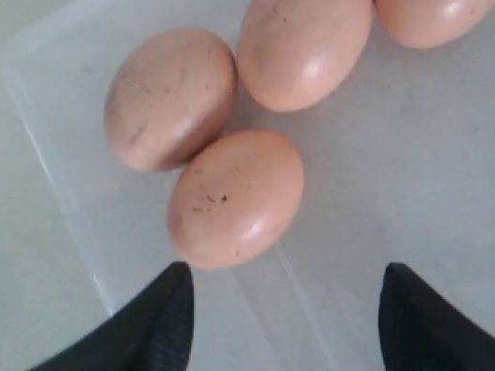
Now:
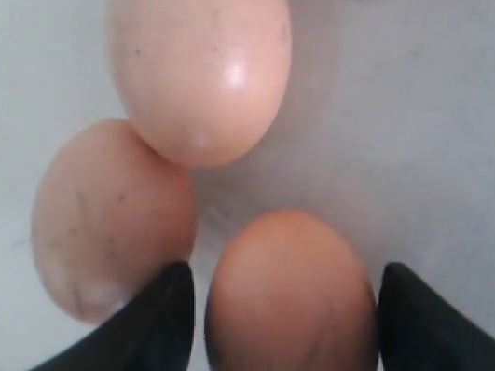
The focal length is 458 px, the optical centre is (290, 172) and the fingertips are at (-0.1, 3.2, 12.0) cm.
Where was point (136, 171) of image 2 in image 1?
[221, 77]
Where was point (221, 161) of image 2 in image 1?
[275, 108]
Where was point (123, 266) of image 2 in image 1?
[183, 129]
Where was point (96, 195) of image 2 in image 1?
[193, 76]
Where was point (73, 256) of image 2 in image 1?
[156, 104]
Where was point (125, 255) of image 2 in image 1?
[188, 123]
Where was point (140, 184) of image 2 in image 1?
[220, 86]
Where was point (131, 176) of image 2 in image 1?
[218, 78]
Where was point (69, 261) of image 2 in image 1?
[151, 106]
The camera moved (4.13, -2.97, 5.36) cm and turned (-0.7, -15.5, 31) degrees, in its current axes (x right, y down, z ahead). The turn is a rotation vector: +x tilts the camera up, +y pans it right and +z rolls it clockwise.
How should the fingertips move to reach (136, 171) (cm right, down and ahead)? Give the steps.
Match in image 1: (221, 77)
Lens distortion: small
Corrected for the turn = (221, 77) rotated by (0.7, 15.5, -31) degrees = (300, 89)
Parallax in x = 300 − 136 = 164 px
Pixels from centre = 300 − 290 = 10 px
Depth = (focal length × move right − pixels from centre × move ahead) ÷ parallax = (458 × 4.13 − 10 × 5.36) ÷ 164 = (1891.54 − 53.6) ÷ 164 = 1837.94 ÷ 164 = 11.2 cm
Right of the camera = (x − centre x) × depth ÷ focal length = (136 − 290) × 11.2 ÷ 458 = -3.8 cm
Down from the camera = (y − centre y) × depth ÷ focal length = (171 − 172) × 11.2 ÷ 458 = 0.0 cm
From the fingertips = (right, down, depth) − fingertips = (-3.8, 0.0, 11.2) − (-0.1, 3.2, 12.0) = (-3.7, -3.2, -0.8) cm
Would closing now pinch that exact spot? no
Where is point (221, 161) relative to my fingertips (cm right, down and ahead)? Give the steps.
Match in image 1: (275, 108)
Lens distortion: small
Corrected for the turn = (275, 108) rotated by (0.7, 15.5, -31) degrees = (361, 85)
Parallax in x = 361 − 221 = 140 px
Pixels from centre = 361 − 290 = 71 px
Depth = (focal length × move right − pixels from centre × move ahead) ÷ parallax = (458 × 4.13 − 71 × 5.36) ÷ 140 = (1891.54 − 380.56) ÷ 140 = 1510.98 ÷ 140 = 10.8 cm
Right of the camera = (x − centre x) × depth ÷ focal length = (221 − 290) × 10.8 ÷ 458 = -1.6 cm
Down from the camera = (y − centre y) × depth ÷ focal length = (161 − 172) × 10.8 ÷ 458 = -0.3 cm
From the fingertips = (right, down, depth) − fingertips = (-1.6, -0.3, 10.8) − (-0.1, 3.2, 12.0) = (-1.5, -3.5, -1.2) cm
Would closing now pinch that exact spot? no
